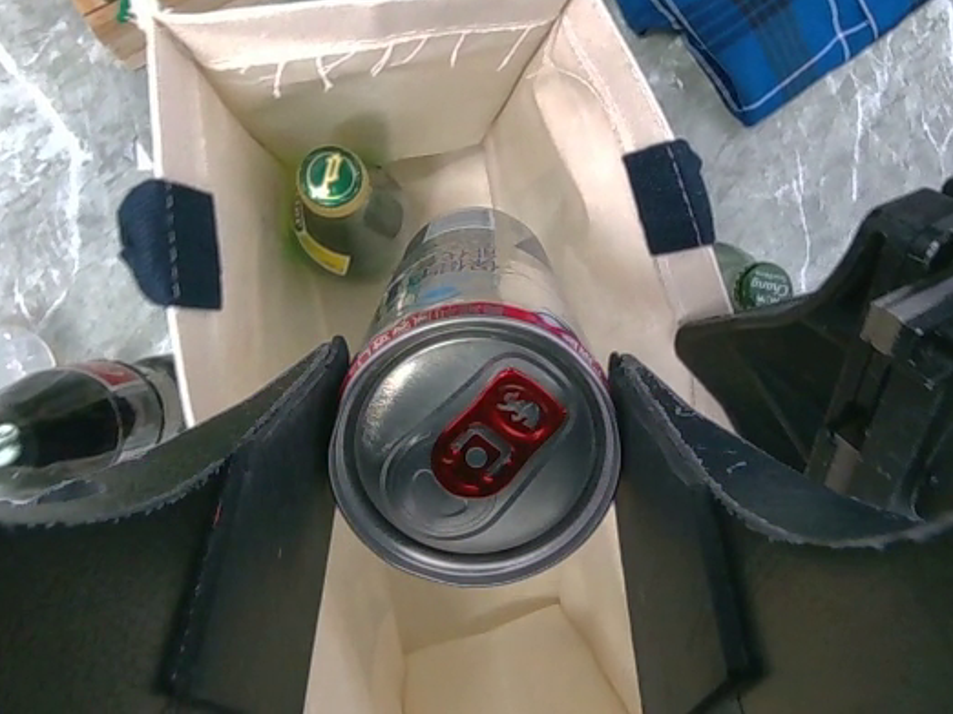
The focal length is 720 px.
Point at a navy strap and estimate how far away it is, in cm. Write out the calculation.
Location: (163, 216)
Edges: (166, 182), (172, 306)
Span in pixels = sqrt((172 - 166)^2 + (306 - 182)^2) = 124 px
True span ≈ 3.6 cm
Distance from the camera = focal length * true span / span in pixels = 720 * 3.6 / 124 = 20.9 cm
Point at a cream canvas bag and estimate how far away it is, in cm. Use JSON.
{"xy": [501, 94], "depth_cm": 35.3}
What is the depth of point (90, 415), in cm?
28.8
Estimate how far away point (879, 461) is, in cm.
15.7
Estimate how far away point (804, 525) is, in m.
0.063
